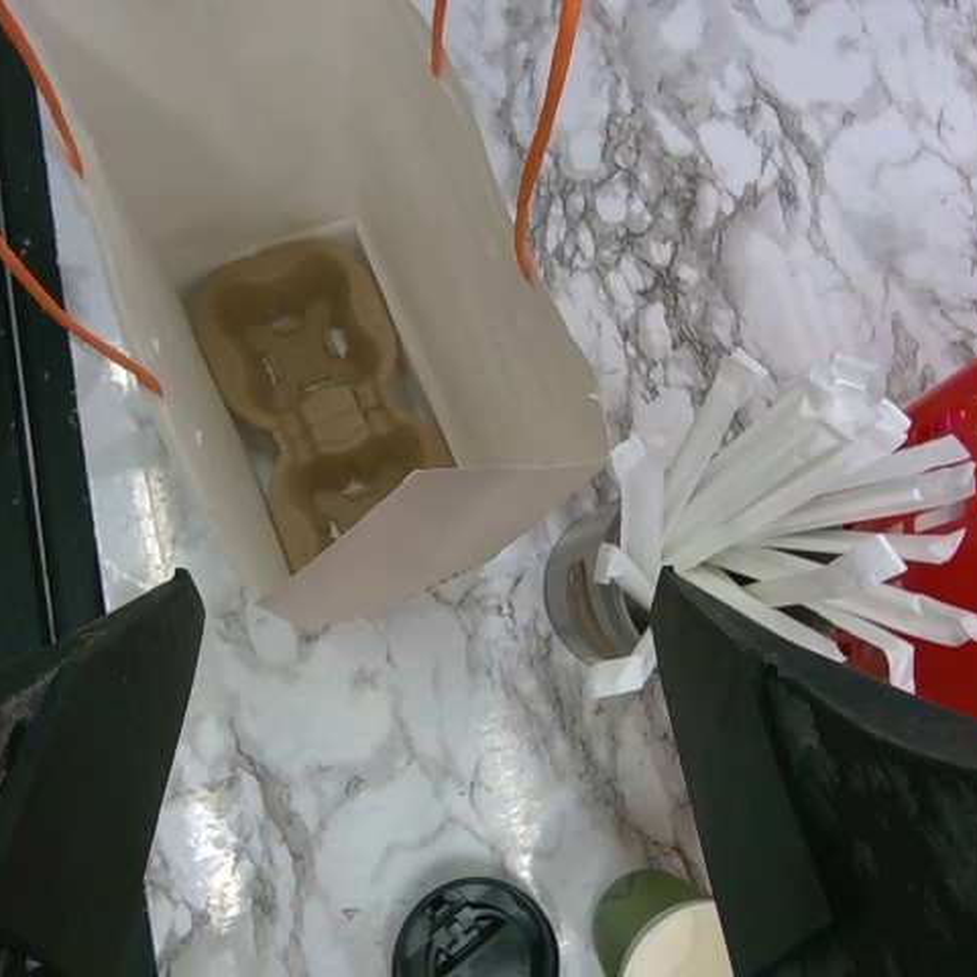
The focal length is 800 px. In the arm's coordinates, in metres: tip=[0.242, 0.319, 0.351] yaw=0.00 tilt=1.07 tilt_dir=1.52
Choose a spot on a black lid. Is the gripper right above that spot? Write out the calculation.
Black lid: at (477, 927)
Where the gripper would land: (392, 636)
Offset right in the picture ≈ 0.048 m
Offset up in the picture ≈ -0.161 m
Picture right, in the arm's axes = (cos(yaw), sin(yaw)) = (cos(0.00), sin(0.00)) = (1.000, 0.000)
Picture up, in the arm's axes = (-sin(yaw), cos(yaw)) = (0.000, 1.000)
Move = offset right * picture right + offset up * picture up = 0.048 * (1.000, 0.000) + (-0.161) * (0.000, 1.000) = (0.048, -0.161) m
New position = tip + move = (0.242, 0.319) + (0.048, -0.161) = (0.290, 0.158) m
Length of the move = sqrt(0.048^2 + (-0.161)^2) = 0.168 m
Lined up (within 0.02 m)? 0.168 >= 0.02, so no
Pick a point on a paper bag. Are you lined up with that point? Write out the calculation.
Paper bag: at (241, 127)
Where the gripper would land: (392, 636)
Offset right in the picture ≈ -0.072 m
Offset up in the picture ≈ 0.219 m
Picture right, in the arm's axes = (cos(yaw), sin(yaw)) = (cos(0.00), sin(0.00)) = (1.000, 0.000)
Picture up, in the arm's axes = (-sin(yaw), cos(yaw)) = (0.000, 1.000)
Move = offset right * picture right + offset up * picture up = -0.072 * (1.000, 0.000) + 0.219 * (0.000, 1.000) = (-0.072, 0.219) m
New position = tip + move = (0.242, 0.319) + (-0.072, 0.219) = (0.170, 0.538) m
Length of the move = sqrt((-0.072)^2 + 0.219^2) = 0.231 m
Lined up (within 0.02 m)? 0.231 >= 0.02, so no
